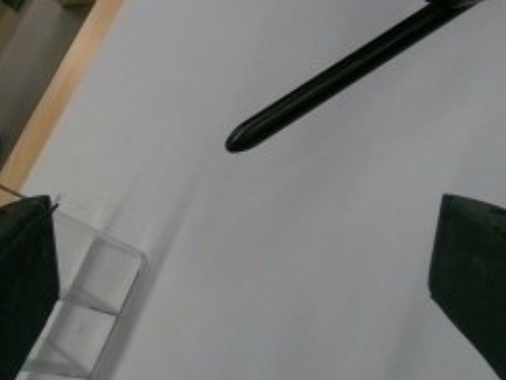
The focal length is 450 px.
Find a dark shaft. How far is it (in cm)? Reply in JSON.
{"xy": [430, 19], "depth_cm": 12.2}
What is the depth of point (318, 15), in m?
0.30
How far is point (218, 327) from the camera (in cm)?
24.6
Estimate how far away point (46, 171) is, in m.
0.41
